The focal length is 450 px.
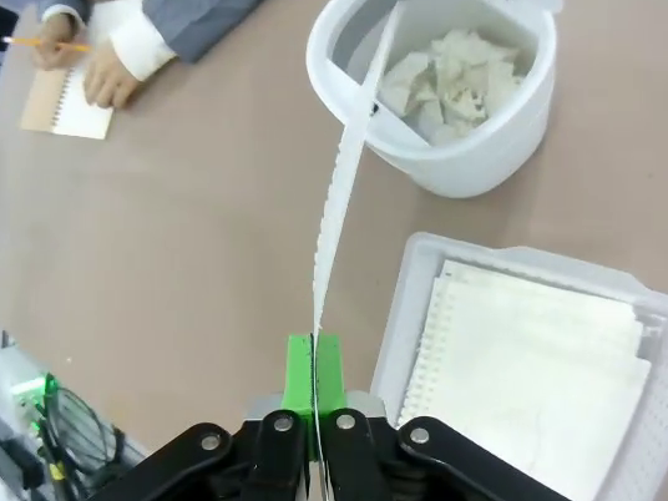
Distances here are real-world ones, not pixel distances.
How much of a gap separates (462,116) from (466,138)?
3.75 inches

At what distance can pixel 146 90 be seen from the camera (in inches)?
19.42

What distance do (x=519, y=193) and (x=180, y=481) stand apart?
315 millimetres

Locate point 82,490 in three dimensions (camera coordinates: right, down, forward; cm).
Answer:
(-50.3, 46.7, 71.1)

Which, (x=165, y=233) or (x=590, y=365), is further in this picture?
(x=165, y=233)

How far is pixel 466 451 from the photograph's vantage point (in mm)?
93

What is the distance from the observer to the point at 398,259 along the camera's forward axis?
365 millimetres

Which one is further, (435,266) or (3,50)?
(3,50)

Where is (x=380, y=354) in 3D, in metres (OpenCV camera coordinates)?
(0.037, 0.082, 0.351)

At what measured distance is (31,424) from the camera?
726 millimetres

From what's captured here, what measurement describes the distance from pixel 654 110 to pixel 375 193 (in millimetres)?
246

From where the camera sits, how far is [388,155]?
23.4 cm

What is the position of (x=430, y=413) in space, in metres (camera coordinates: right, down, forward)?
(0.077, 0.131, 0.343)

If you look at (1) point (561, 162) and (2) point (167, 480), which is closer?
(2) point (167, 480)

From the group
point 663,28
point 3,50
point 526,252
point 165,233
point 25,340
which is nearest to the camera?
point 526,252

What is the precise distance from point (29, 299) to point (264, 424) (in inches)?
26.04

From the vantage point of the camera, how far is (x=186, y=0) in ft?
1.355

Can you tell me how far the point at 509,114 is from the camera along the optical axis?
20.6cm

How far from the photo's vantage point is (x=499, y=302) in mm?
325

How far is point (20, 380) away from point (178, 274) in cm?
57.6

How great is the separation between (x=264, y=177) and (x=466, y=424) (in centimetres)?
28.0

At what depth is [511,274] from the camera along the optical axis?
12.69 inches

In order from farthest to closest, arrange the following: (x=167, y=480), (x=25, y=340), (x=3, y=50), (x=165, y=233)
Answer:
(x=3, y=50) > (x=25, y=340) > (x=165, y=233) > (x=167, y=480)
